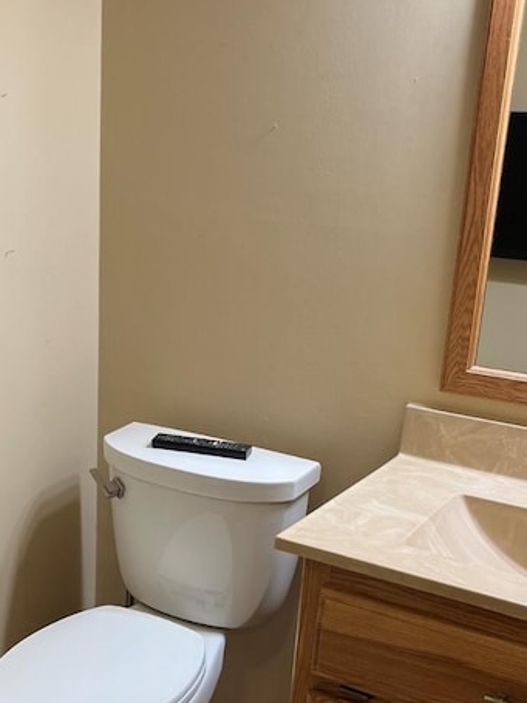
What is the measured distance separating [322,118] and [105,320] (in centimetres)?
68

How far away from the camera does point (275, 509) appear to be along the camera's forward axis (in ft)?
5.81

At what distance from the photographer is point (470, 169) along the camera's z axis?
171 cm

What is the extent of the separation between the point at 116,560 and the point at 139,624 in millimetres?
480

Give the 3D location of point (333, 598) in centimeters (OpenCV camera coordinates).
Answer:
(11, 38, 140)

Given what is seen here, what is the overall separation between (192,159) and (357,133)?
1.22ft

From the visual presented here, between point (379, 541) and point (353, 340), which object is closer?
point (379, 541)

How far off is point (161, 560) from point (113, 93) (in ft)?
3.31

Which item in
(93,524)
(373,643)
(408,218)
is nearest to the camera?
(373,643)

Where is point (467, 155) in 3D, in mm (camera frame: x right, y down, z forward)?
(361, -345, 1720)

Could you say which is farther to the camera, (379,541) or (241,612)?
(241,612)

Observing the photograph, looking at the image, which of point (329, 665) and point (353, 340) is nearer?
point (329, 665)

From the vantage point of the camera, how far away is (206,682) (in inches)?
66.4

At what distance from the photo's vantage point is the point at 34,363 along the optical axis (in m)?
1.98

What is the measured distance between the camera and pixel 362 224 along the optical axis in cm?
183

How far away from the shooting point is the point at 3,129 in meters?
1.82

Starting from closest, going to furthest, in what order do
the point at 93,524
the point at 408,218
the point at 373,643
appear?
the point at 373,643 → the point at 408,218 → the point at 93,524

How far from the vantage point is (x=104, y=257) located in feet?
6.98

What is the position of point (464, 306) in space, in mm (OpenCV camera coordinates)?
(365, -79, 1738)

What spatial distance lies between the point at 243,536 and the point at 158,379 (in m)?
0.49

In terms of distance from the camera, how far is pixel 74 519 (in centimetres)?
218

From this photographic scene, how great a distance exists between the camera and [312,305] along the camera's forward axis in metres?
1.90

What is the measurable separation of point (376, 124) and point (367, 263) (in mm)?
255
